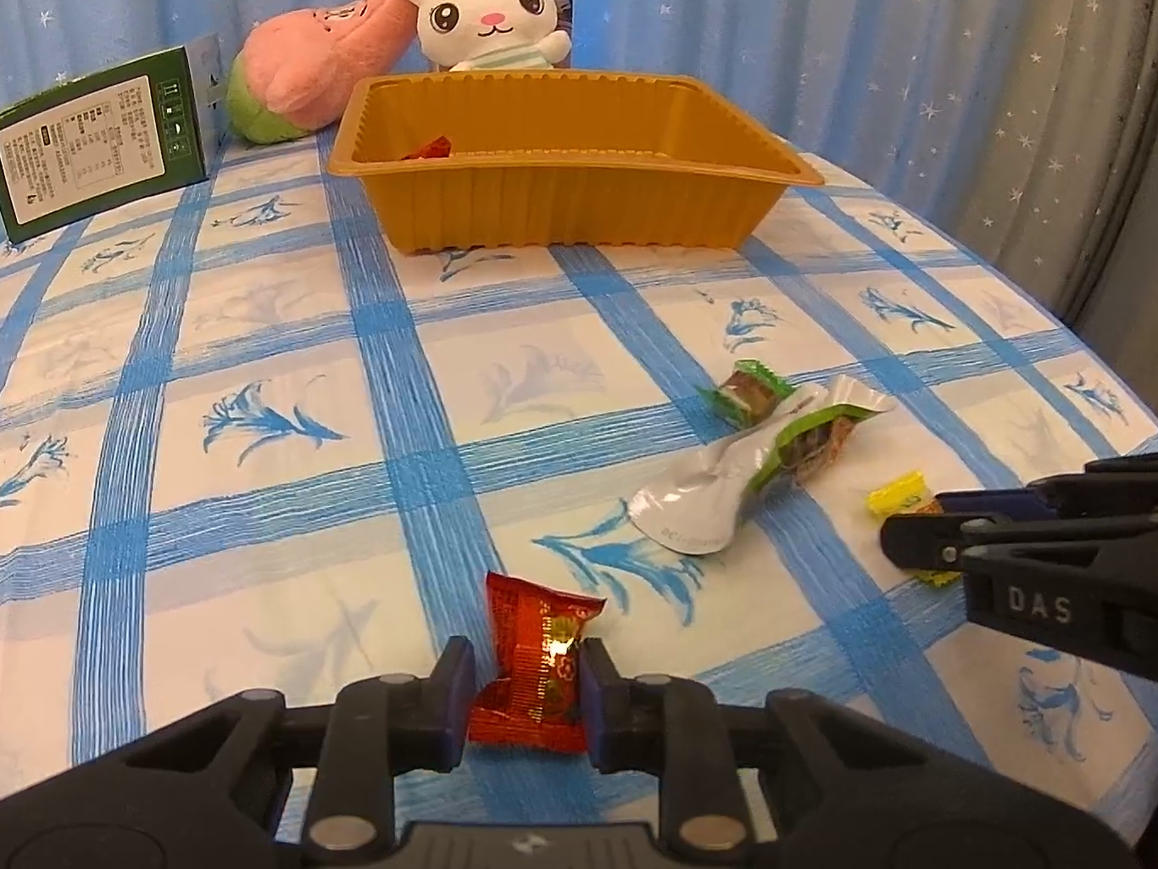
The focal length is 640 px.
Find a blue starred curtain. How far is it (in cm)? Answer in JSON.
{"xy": [758, 13], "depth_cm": 63.0}
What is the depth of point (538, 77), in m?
0.402
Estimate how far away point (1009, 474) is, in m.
0.231
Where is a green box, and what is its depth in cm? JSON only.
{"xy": [95, 153], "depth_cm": 37.5}
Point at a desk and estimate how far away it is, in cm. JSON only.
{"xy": [223, 504], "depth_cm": 21.0}
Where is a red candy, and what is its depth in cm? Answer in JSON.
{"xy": [536, 667], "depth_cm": 14.6}
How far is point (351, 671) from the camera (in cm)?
17.0
